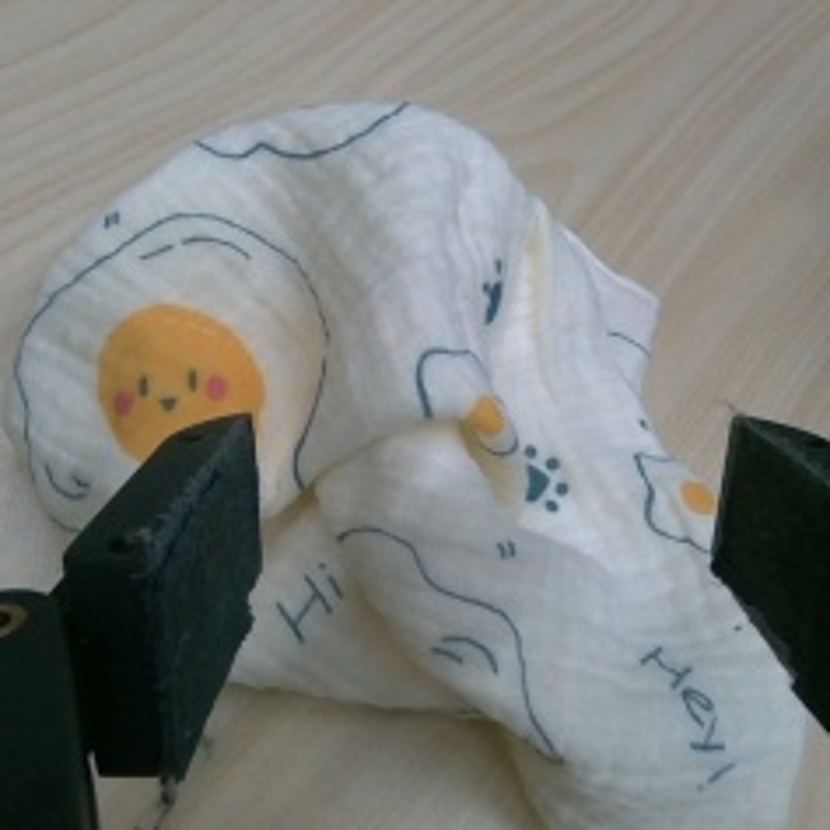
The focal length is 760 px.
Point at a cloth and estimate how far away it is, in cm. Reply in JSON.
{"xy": [418, 460], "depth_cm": 13.5}
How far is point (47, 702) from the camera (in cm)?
5.7
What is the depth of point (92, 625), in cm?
6.8
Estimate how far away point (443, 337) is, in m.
0.14
